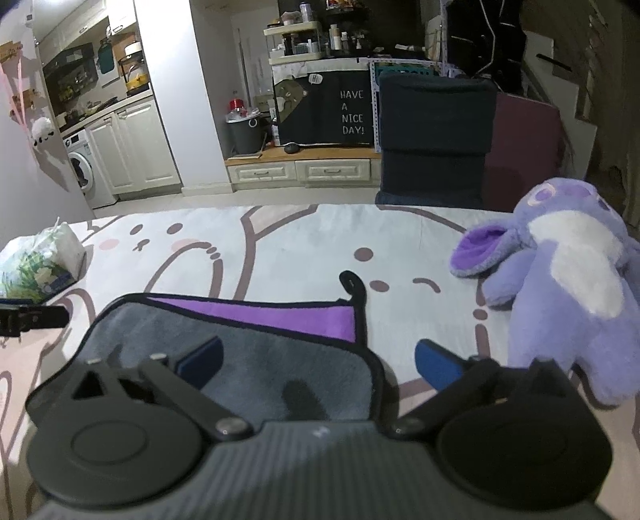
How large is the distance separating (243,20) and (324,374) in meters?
2.348

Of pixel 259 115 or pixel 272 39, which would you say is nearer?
pixel 272 39

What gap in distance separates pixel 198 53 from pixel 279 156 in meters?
0.904

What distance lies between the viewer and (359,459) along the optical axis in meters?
0.047

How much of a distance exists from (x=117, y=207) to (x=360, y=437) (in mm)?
2931

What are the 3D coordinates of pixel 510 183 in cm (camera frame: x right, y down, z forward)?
(107.2, -49.7, 137.2)

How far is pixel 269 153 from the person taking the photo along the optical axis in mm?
1885

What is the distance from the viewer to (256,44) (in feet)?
5.422

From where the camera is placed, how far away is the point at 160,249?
346mm

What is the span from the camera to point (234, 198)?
1.973 metres

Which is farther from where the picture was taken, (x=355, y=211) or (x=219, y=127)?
(x=219, y=127)

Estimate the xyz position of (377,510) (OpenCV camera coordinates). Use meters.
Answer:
(0.009, 0.037, 0.035)

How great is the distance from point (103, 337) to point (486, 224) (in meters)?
0.406

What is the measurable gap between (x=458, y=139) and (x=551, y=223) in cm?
74.6

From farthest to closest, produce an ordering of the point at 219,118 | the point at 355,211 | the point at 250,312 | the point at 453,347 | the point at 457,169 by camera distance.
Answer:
the point at 219,118, the point at 457,169, the point at 355,211, the point at 250,312, the point at 453,347

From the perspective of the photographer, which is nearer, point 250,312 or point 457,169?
point 250,312

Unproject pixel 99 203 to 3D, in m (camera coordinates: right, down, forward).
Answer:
(-2.191, -0.686, 2.314)

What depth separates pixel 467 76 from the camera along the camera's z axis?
1209 mm

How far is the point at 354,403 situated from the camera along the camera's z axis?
0.172 meters

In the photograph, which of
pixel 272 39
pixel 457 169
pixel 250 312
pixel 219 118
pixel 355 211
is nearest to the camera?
pixel 250 312

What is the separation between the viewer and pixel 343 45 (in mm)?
1349

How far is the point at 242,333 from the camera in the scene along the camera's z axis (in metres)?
0.231

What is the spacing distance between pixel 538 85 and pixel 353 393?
195.2 centimetres
